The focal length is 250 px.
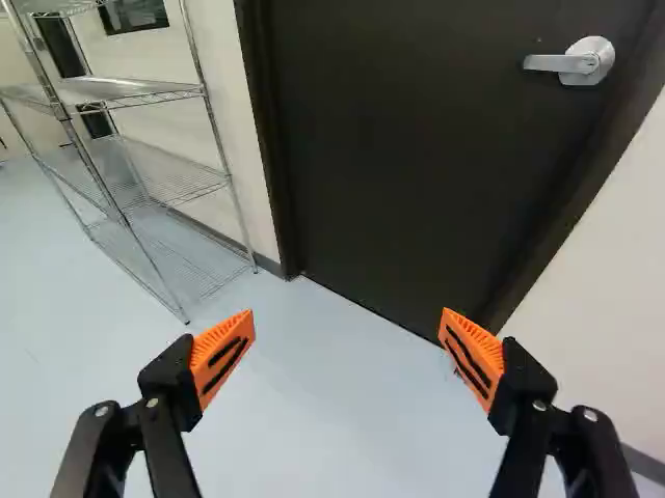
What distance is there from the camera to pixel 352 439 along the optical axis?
76.5cm

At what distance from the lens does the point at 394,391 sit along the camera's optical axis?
873mm

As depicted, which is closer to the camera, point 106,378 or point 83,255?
point 106,378

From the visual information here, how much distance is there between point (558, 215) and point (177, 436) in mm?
687

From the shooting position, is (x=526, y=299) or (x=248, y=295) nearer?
(x=526, y=299)

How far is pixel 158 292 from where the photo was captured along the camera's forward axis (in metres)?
1.21

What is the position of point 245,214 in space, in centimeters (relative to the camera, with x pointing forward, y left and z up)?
(118.3, 45.6, 22.1)

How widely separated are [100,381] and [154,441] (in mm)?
1208

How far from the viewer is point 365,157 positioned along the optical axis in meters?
0.77

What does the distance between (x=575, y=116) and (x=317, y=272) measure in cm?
103.1

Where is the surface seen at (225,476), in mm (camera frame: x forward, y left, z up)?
(694, 327, -617)

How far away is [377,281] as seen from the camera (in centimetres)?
102.5

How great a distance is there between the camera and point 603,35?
1.281ft

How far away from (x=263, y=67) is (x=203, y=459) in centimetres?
119.5

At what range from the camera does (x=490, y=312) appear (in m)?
0.74

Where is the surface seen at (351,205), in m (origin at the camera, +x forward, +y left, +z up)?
(0.898, -0.039, 0.197)

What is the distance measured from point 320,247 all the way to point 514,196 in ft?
2.46

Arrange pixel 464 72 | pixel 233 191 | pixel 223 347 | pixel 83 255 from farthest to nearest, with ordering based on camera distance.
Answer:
1. pixel 83 255
2. pixel 233 191
3. pixel 464 72
4. pixel 223 347

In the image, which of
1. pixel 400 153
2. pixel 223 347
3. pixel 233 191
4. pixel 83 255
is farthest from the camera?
pixel 83 255

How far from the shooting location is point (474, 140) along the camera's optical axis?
23.37 inches

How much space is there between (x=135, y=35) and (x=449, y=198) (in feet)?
4.32

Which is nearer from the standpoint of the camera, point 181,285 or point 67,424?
point 67,424

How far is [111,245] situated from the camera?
1498 mm
